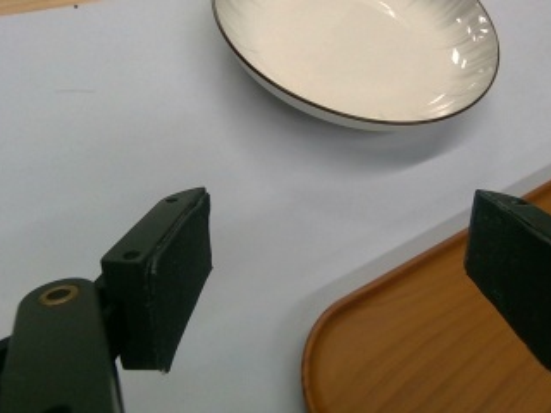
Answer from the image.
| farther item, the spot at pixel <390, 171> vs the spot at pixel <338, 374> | spot at pixel <390, 171> |
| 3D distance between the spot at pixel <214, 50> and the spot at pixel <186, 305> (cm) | 19.3 |
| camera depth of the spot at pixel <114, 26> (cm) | 23.7 |
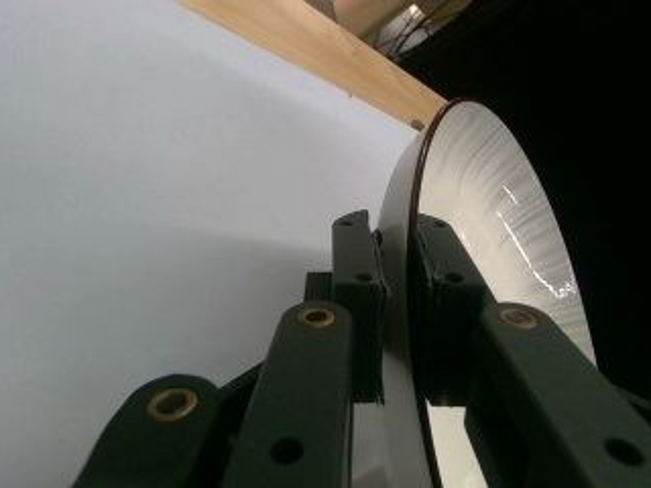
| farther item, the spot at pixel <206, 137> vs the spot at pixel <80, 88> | spot at pixel <206, 137> |
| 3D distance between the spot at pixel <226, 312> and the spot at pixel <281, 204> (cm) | 6.4 |
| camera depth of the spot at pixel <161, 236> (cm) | 16.3 |
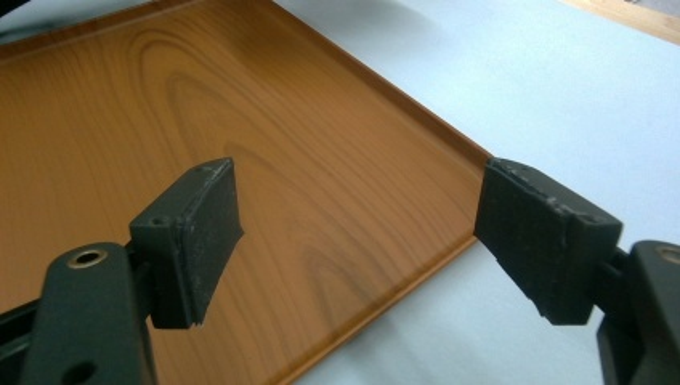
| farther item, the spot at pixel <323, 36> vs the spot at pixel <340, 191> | spot at pixel <323, 36> |
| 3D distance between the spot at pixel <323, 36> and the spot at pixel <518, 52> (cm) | 16.3 |
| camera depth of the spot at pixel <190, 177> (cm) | 9.4 |
